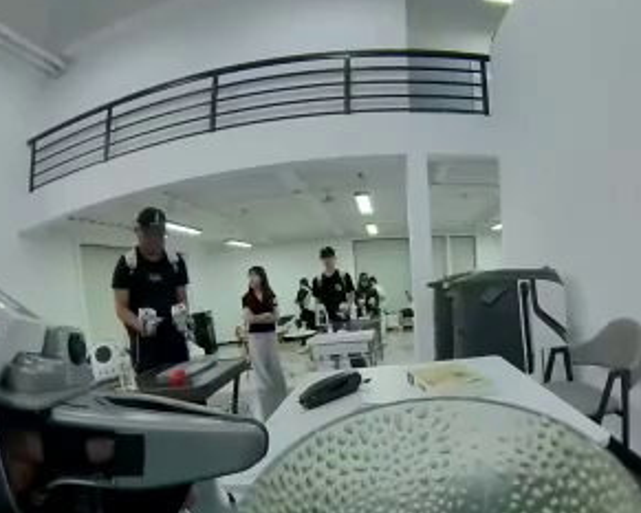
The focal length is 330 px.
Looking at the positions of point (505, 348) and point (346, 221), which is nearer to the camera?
point (505, 348)

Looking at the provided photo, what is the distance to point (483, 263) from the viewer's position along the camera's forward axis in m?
5.465

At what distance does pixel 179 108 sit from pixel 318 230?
110.99 inches

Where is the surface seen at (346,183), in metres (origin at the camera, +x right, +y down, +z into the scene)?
(0.350, -1.044, 4.985)

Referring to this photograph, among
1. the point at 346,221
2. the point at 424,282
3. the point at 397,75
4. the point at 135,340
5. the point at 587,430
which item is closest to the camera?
the point at 587,430

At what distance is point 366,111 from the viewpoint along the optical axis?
3.669 m

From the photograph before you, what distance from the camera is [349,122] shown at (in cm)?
366.6

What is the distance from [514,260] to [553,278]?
1.138m

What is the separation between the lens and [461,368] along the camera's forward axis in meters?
0.843

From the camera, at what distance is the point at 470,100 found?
3.507m

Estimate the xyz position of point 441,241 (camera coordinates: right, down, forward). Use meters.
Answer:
(2.079, -0.337, 5.711)

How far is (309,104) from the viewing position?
3923 mm

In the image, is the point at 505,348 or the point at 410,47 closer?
the point at 505,348

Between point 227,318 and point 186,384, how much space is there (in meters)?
4.801

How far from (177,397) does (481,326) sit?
1613 millimetres

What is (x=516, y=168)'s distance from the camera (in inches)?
105.47

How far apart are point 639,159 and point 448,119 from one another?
244.9 cm

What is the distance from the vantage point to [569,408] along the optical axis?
1.664ft

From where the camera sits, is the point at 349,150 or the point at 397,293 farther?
the point at 397,293

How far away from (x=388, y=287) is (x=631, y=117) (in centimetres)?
499.4

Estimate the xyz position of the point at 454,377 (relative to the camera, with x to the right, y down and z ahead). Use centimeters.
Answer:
(33.5, 30.5, 76.4)

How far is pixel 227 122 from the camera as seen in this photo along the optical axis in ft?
13.534

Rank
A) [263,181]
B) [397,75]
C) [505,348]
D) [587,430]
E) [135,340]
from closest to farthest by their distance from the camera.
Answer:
[587,430], [505,348], [135,340], [397,75], [263,181]
